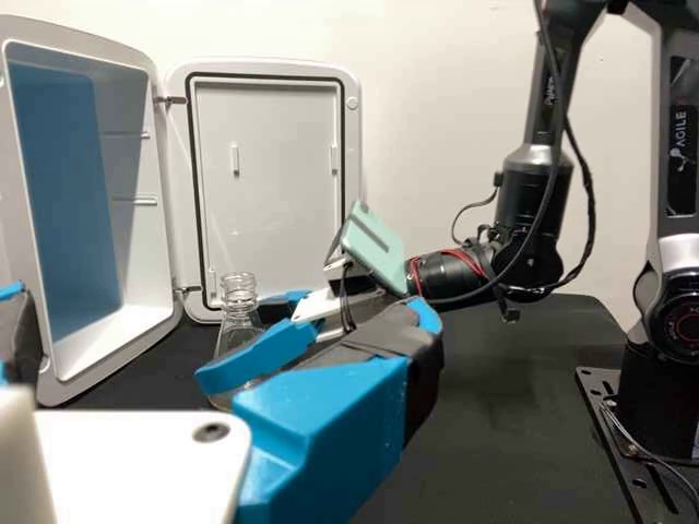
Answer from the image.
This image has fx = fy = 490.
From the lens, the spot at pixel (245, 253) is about 27 in away.
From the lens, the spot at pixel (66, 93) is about 23 in away.
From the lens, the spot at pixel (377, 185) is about 32 in away.
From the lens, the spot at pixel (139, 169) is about 25 in away.
